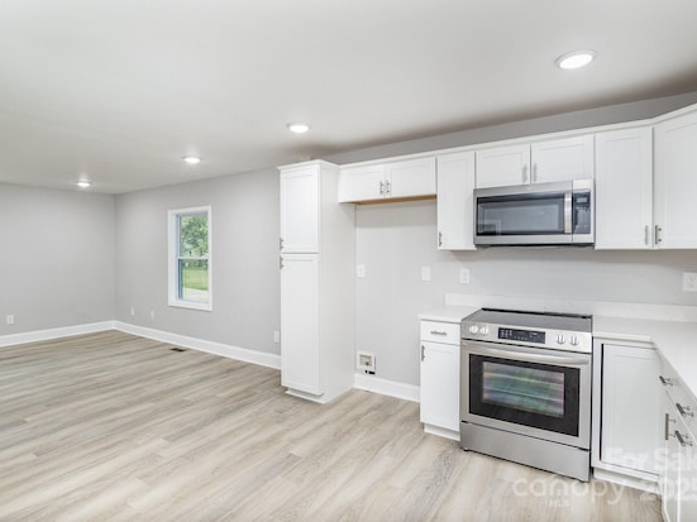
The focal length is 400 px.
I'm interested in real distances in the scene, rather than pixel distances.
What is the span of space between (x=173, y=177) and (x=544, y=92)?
4.55 metres

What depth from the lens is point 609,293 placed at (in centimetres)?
291

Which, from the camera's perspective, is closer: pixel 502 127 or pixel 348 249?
pixel 502 127

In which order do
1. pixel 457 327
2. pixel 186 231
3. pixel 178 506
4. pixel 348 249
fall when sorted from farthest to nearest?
pixel 186 231 > pixel 348 249 > pixel 457 327 > pixel 178 506

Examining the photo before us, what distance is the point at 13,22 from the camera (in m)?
1.70

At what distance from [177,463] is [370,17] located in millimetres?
2828

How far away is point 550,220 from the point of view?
2.74 meters

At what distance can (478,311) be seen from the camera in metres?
3.14

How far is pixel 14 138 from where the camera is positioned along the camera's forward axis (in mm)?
3396

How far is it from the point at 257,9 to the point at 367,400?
321cm

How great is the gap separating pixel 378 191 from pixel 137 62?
81.2 inches

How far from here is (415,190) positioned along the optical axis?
336cm

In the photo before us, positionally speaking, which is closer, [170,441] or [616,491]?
[616,491]

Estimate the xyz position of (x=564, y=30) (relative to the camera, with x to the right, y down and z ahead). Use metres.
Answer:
(0.98, -1.04, 1.88)

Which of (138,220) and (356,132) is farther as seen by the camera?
(138,220)

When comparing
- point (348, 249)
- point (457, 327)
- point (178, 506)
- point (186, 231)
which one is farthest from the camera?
point (186, 231)

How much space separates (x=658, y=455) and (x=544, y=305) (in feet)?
3.65

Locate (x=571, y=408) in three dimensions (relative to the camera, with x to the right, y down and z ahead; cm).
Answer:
(133, 89, 248)

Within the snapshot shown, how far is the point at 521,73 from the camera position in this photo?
91.3 inches

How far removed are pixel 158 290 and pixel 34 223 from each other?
2.07 metres

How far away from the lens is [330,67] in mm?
2203

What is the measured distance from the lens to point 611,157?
103 inches

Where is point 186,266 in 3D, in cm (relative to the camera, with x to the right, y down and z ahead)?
(-244, 8, 598)
